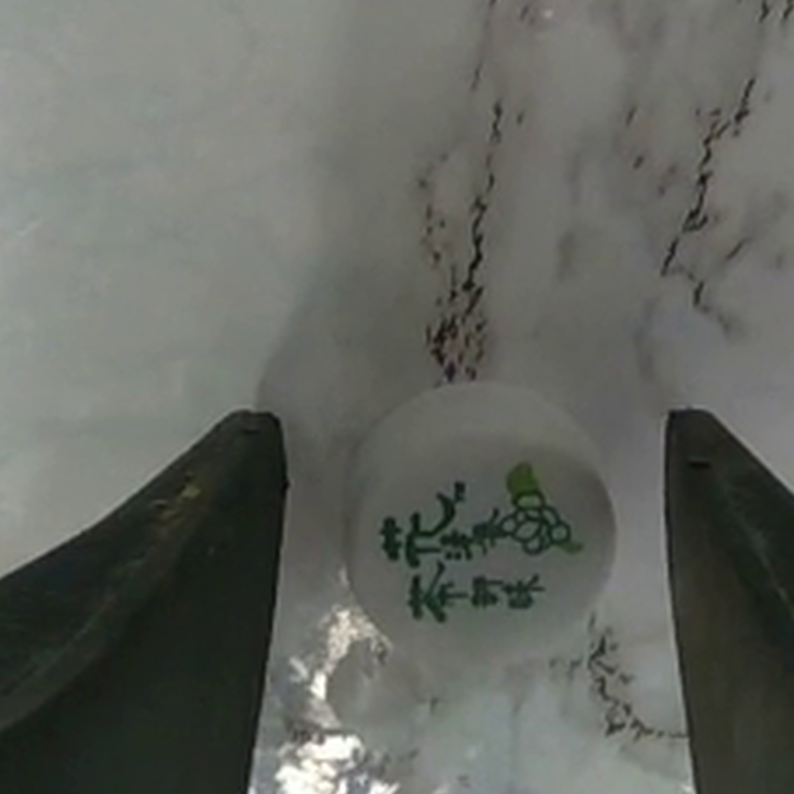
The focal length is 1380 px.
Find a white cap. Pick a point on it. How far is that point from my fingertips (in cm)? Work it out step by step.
Where the fingertips would meet: at (470, 444), depth ≈ 14.9 cm
White cap: at (484, 536), depth ≈ 14.4 cm
Forward = object depth - fingertip depth = 14.4 - 14.9 = -0.5 cm
Right of the fingertips ≈ 0.2 cm
Down from the fingertips ≈ 0.9 cm
Straight-line distance = sqrt(forward^2 + right^2 + down^2) = sqrt((-0.5)^2 + 0.2^2 + 0.9^2) = 1.0 cm
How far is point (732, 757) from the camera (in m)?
0.099
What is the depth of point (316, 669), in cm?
16.1
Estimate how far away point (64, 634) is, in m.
0.087
